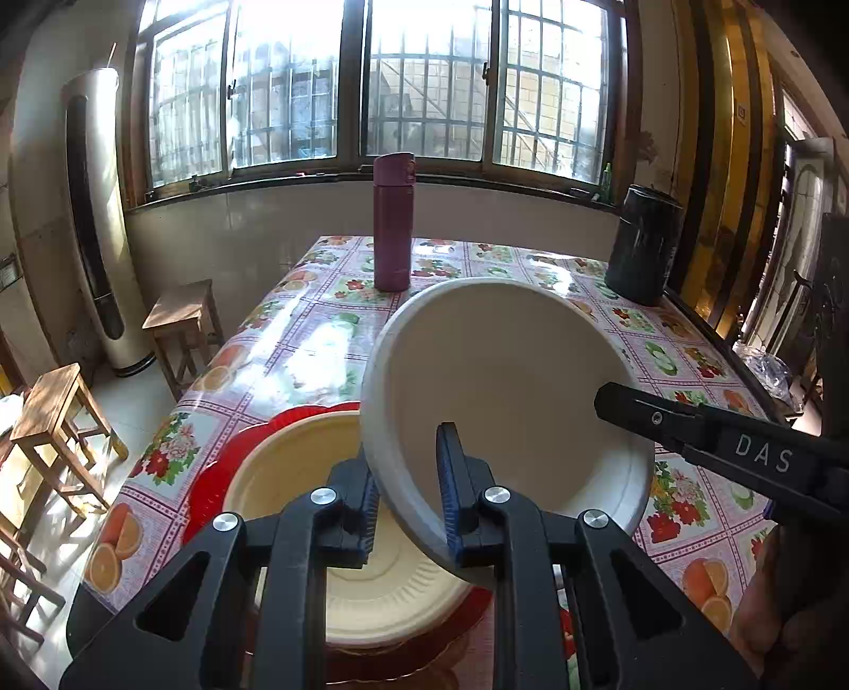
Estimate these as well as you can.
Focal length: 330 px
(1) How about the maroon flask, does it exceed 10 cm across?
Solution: No.
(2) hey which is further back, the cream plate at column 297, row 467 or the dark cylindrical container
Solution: The dark cylindrical container.
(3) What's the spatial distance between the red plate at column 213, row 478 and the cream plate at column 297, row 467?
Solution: 7.6 cm.
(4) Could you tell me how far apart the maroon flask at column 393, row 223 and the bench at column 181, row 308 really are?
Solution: 104.4 cm.
